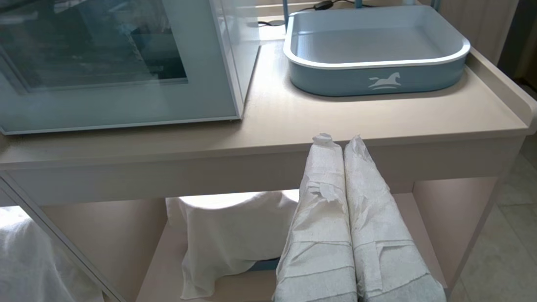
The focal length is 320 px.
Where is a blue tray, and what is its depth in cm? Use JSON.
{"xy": [376, 51], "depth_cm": 72.2}
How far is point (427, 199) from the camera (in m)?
0.933
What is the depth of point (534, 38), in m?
2.184
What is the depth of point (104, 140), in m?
0.503
